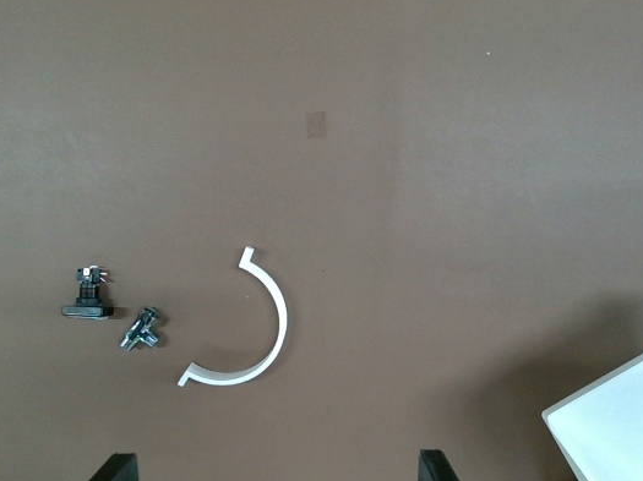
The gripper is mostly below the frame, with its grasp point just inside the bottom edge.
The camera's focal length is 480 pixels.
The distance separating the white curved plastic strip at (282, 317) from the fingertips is 426mm.
